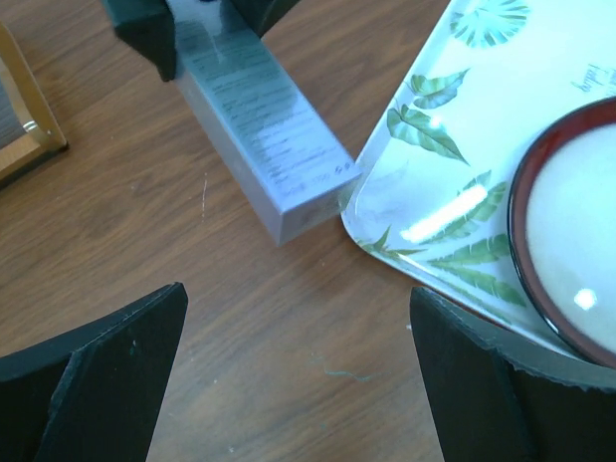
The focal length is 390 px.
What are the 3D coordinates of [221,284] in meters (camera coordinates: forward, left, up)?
(0.302, 0.067, -0.041)

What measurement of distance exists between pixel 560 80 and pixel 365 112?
0.516ft

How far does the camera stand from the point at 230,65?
0.19 m

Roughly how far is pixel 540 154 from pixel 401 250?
0.388 feet

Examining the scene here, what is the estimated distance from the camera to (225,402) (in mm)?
275

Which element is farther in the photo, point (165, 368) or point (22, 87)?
point (22, 87)

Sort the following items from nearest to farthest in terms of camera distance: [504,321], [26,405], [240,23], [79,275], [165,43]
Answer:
[26,405], [165,43], [240,23], [504,321], [79,275]

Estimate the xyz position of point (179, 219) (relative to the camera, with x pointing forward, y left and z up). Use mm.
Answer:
(324, 106, 9)

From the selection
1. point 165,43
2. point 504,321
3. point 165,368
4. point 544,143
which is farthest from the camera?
point 544,143

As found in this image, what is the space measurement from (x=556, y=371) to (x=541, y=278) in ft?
0.69

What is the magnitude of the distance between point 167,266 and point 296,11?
265 millimetres

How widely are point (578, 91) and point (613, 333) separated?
0.19 metres

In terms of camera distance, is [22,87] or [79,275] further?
[22,87]

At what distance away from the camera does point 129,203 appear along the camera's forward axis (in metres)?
0.34

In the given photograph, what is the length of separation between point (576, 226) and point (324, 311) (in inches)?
7.33

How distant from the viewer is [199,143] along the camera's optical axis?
1.124 ft

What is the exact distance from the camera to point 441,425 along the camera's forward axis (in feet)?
0.37

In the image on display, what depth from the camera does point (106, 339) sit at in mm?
95

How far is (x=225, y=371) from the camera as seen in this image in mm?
282

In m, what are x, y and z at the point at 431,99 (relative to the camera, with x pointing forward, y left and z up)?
(0.316, -0.102, 0.109)

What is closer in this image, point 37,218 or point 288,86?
point 288,86

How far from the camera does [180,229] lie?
1.053 feet

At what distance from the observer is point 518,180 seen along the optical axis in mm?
262
